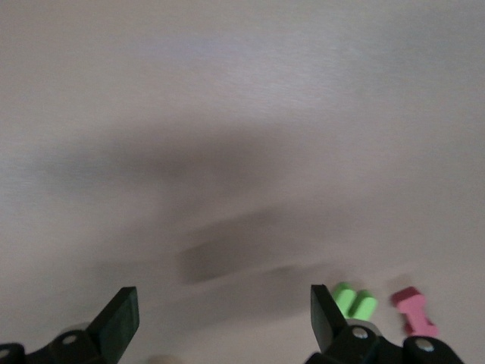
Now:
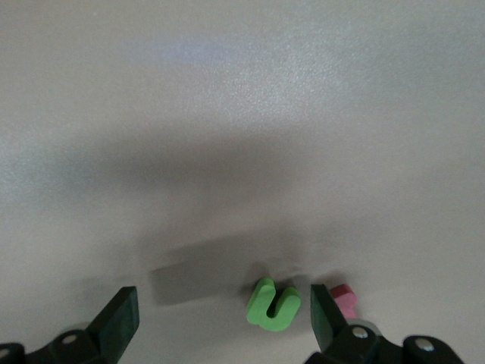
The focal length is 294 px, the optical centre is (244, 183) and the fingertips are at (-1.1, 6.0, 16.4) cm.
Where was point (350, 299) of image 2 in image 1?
[419, 301]
